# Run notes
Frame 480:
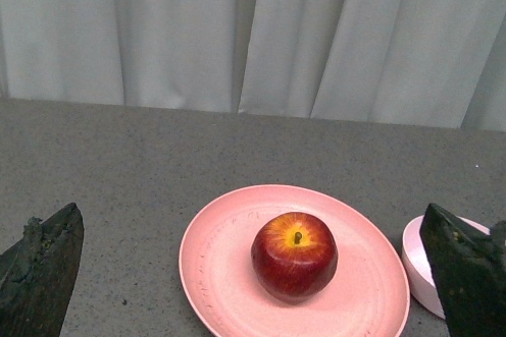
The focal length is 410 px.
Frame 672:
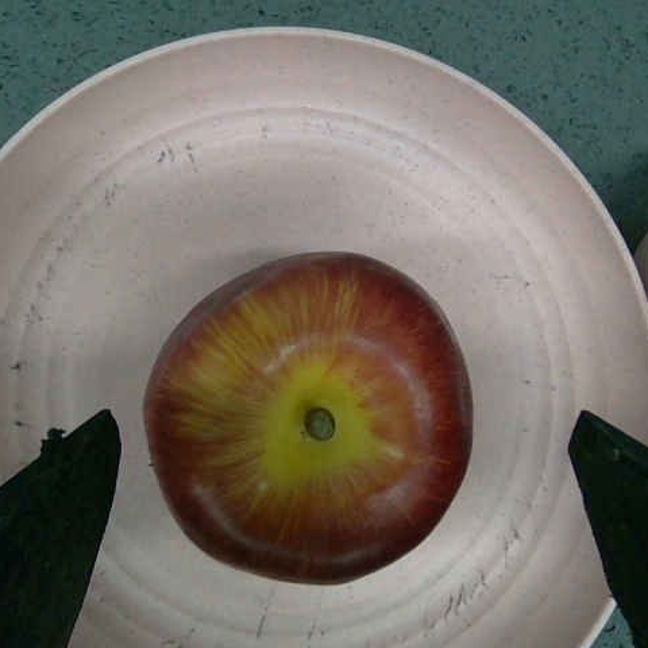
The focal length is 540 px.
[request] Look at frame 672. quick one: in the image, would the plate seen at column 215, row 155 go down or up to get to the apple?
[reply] down
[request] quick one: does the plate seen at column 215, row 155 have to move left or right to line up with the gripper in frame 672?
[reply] right
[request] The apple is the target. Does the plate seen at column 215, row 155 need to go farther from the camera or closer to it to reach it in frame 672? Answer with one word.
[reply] closer
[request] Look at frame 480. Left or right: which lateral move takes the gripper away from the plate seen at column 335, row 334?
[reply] left
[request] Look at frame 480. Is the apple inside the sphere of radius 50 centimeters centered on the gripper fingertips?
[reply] Yep.
